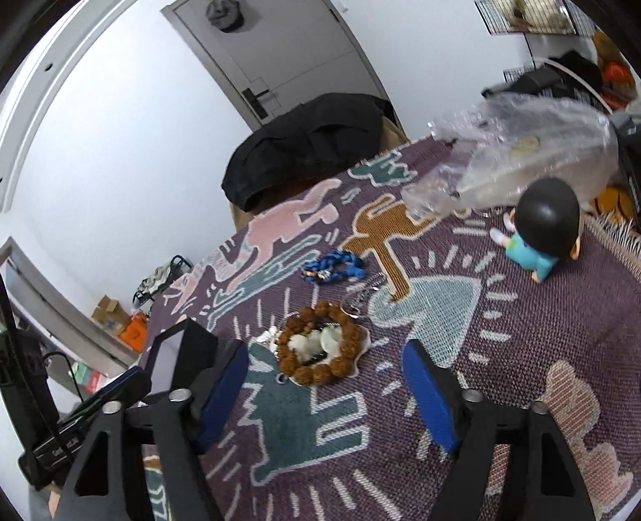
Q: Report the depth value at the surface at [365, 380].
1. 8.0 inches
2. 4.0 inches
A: 1
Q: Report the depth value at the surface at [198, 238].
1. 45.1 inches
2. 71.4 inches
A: 2
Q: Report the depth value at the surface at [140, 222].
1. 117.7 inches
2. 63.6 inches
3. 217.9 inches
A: 2
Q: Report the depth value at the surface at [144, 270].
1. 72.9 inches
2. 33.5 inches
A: 1
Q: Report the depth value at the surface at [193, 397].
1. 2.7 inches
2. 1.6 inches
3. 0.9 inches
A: 1
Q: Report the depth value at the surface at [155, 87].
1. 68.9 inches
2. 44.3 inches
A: 2
